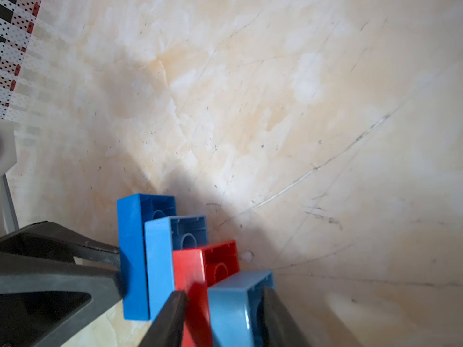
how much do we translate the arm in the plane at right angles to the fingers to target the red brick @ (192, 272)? You'd go 13 mm to the left and 12 mm up.
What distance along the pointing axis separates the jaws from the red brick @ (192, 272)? About 7 mm along the axis.
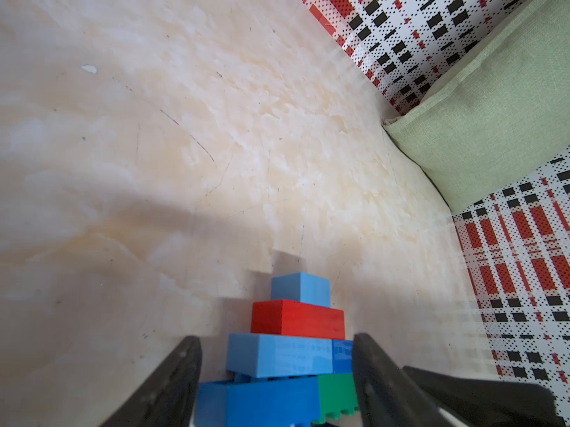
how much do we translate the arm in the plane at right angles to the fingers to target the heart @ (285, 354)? You'd go 6 mm to the right and 43 mm down.
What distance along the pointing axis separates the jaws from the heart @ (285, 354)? About 26 mm along the axis.
